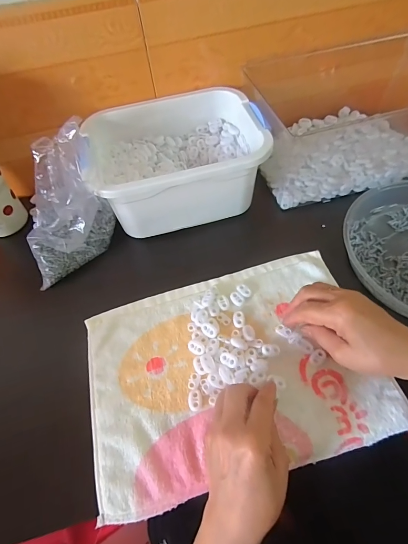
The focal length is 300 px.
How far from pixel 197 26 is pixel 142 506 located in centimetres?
58.5

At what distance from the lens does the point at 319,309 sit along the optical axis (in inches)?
11.97

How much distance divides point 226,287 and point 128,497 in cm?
25.5

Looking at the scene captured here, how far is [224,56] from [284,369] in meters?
0.458

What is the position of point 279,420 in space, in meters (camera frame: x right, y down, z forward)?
(0.081, 0.160, 0.328)

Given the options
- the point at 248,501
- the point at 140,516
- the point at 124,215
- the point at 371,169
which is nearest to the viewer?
the point at 248,501

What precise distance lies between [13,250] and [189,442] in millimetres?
425

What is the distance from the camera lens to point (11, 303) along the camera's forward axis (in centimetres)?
46.8

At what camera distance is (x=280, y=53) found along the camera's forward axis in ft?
1.577

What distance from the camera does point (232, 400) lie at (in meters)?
0.296

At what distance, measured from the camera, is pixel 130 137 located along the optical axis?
49.5cm

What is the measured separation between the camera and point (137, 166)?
457 millimetres

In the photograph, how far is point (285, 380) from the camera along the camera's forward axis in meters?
0.342

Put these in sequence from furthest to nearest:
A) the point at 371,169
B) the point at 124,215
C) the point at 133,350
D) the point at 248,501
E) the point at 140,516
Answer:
the point at 371,169 > the point at 124,215 > the point at 133,350 > the point at 140,516 > the point at 248,501

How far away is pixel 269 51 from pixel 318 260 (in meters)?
0.335

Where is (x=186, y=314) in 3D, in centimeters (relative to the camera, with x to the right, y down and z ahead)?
(-2.3, 5.7, 40.2)

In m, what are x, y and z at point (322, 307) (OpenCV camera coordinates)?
(0.118, 0.035, 0.303)

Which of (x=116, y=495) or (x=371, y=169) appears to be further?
(x=371, y=169)

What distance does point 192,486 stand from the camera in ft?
0.986

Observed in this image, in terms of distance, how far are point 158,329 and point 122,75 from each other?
1.214ft

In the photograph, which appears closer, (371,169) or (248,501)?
(248,501)

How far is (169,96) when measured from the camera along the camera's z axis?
48.5 cm
